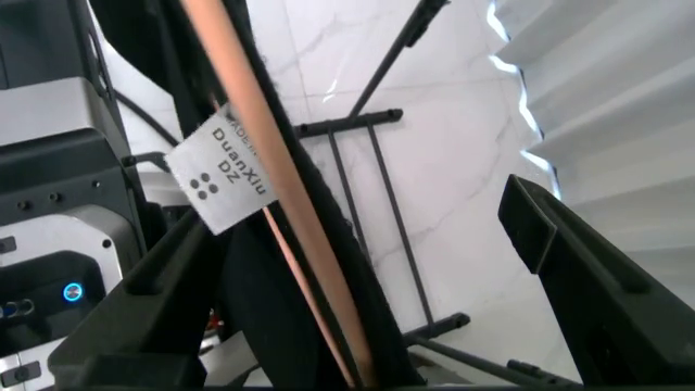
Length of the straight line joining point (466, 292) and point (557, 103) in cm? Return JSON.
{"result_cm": 74}
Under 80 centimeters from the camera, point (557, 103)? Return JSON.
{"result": false}
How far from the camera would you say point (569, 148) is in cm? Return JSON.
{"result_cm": 122}
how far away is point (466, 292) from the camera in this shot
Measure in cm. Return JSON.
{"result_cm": 117}
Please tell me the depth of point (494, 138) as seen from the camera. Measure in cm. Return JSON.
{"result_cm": 131}
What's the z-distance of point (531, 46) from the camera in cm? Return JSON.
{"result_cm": 127}
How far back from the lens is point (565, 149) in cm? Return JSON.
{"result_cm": 123}
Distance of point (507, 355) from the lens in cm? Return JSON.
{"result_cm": 116}
